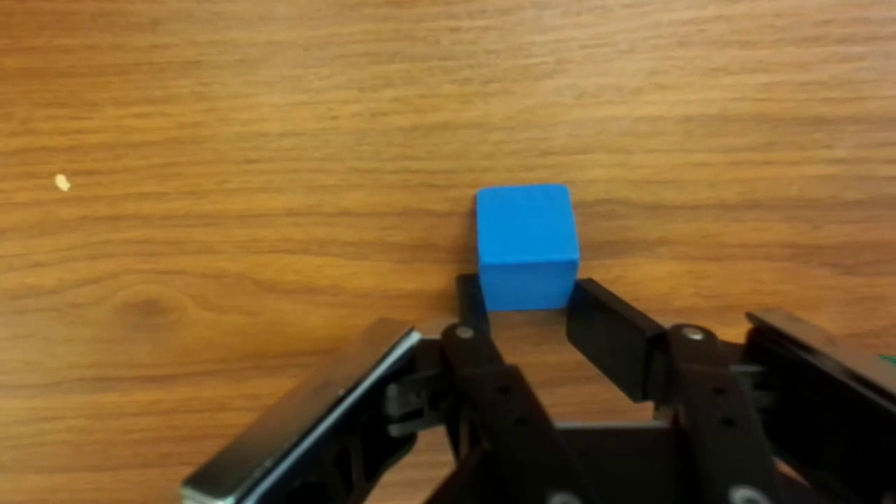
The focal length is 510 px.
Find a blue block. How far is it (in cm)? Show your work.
Position in the image: (527, 232)
Opposite edges: (525, 186), (531, 310)
Size in pixels = sqrt((531 - 525)^2 + (310 - 186)^2) = 124 px
Actual size: about 4.0 cm
Depth = focal length * actual size / size in pixels = 510 * 4.0 / 124 = 16.5 cm
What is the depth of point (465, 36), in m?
0.16
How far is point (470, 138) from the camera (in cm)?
16.7
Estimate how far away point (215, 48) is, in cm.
16.2
